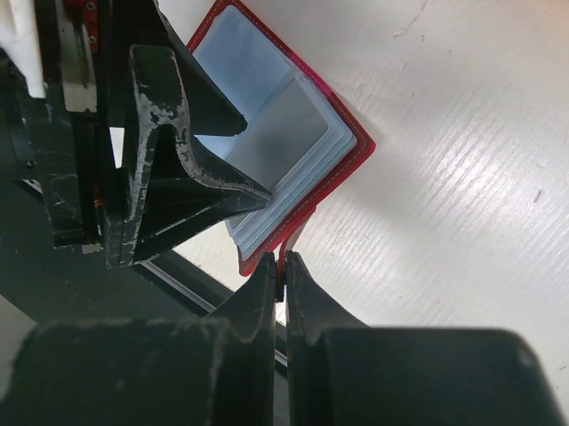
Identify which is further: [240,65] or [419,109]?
[240,65]

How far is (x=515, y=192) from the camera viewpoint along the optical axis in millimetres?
192

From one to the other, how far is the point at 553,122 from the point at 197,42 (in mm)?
213

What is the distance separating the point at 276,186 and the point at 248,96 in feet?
0.230

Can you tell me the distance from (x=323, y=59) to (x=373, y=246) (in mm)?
120

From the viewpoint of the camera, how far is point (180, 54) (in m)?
0.153

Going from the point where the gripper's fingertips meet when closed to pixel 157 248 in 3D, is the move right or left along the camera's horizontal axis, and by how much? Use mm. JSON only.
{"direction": "left", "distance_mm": 57}

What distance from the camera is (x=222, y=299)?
27.6 centimetres

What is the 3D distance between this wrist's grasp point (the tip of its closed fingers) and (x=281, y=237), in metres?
0.035

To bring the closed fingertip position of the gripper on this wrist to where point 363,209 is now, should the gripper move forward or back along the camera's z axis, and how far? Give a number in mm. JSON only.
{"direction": "forward", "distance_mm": 72}

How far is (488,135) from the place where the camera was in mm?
189

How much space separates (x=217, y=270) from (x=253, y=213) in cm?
9.4

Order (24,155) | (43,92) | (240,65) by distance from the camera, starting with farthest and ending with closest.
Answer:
(240,65) > (24,155) > (43,92)

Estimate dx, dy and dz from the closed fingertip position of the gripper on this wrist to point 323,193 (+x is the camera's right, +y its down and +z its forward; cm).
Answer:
(2.0, -3.0, 2.4)

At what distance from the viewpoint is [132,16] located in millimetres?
131

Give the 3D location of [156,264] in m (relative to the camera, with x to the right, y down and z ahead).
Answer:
(-0.109, 0.040, 0.292)

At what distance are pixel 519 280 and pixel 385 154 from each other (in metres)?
0.108

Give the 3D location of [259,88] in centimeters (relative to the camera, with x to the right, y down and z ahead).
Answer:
(-1.6, -8.1, 21.6)

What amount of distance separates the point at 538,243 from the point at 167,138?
0.673 feet

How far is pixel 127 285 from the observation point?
30.0 centimetres

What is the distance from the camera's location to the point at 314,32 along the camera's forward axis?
0.204 metres

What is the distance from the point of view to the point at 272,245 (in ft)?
0.614

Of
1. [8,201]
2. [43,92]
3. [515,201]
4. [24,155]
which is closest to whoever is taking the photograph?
[43,92]

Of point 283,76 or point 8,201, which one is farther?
point 8,201

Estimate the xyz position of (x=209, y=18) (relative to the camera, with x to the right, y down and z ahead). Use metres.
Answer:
(-0.049, -0.128, 0.221)

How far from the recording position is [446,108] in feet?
0.632
